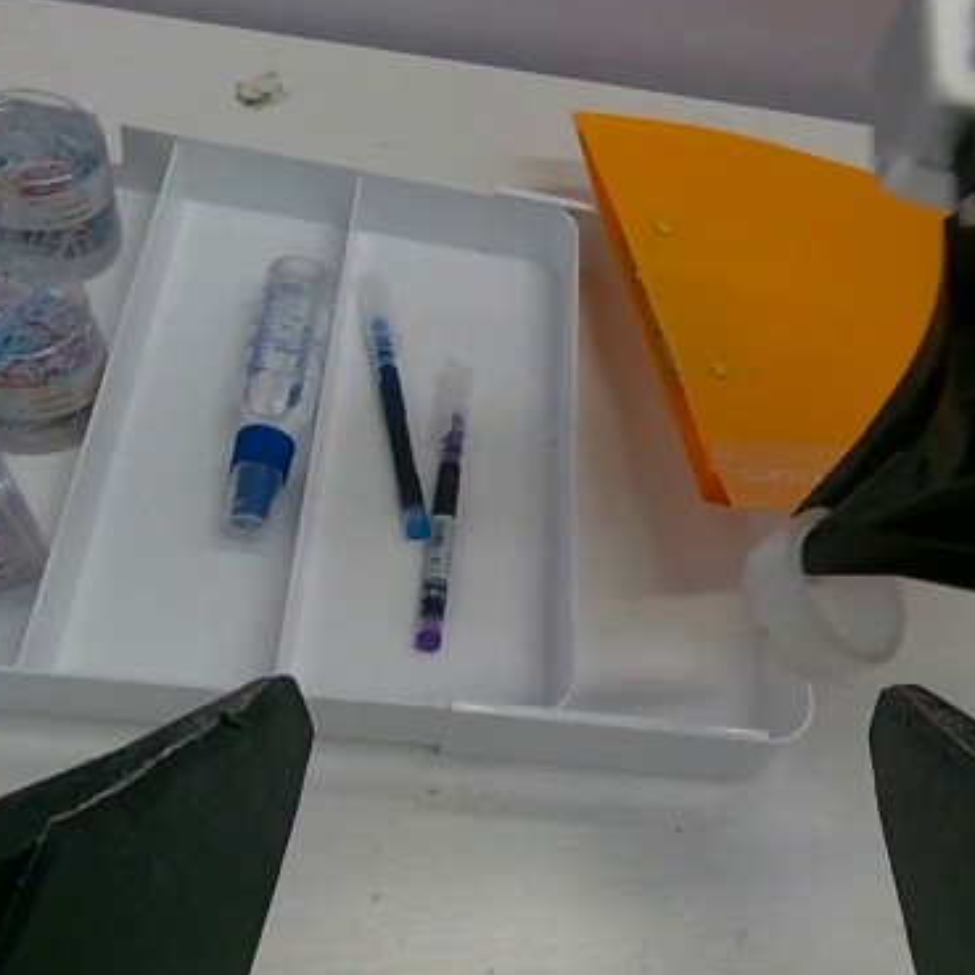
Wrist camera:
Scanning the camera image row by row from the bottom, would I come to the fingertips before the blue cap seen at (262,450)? Yes
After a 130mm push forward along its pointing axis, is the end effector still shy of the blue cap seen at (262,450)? Yes
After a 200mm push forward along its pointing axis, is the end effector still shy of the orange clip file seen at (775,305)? Yes
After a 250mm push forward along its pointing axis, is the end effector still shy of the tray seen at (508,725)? No
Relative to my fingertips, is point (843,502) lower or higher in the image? Higher
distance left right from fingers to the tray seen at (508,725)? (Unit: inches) left 1.4
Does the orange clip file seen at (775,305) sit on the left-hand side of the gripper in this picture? No
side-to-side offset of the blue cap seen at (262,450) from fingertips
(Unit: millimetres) left 135
